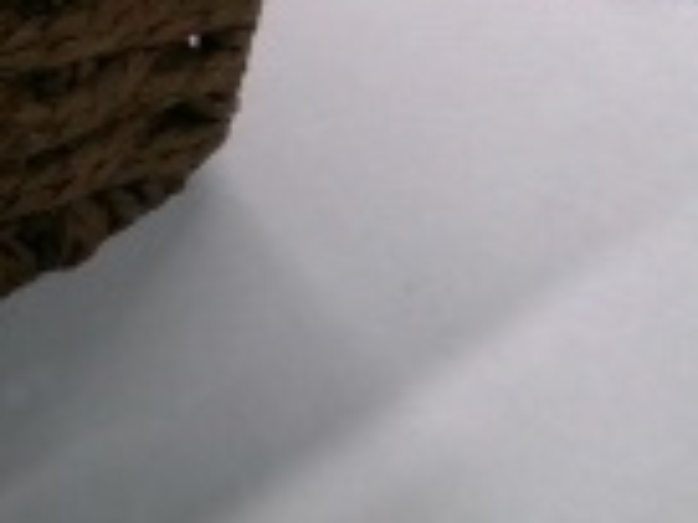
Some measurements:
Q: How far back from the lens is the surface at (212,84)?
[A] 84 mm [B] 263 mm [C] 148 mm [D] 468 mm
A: C
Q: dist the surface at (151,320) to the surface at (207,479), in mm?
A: 24 mm.
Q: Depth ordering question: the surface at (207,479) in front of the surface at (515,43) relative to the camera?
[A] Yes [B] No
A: A
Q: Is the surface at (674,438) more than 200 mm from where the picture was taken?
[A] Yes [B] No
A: B
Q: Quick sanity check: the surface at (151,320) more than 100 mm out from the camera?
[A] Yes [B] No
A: A
